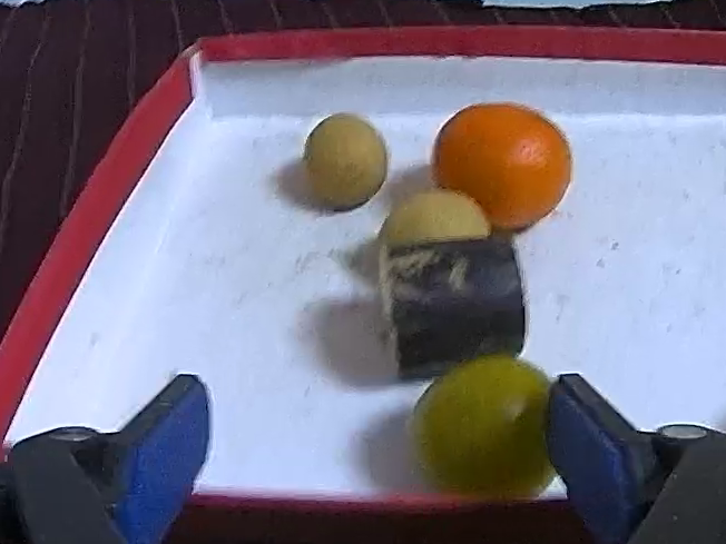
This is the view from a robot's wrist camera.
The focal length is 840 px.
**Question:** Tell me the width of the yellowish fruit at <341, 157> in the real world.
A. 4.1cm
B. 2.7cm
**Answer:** B

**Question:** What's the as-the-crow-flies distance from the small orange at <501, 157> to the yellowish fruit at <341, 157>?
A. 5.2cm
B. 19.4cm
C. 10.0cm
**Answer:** A

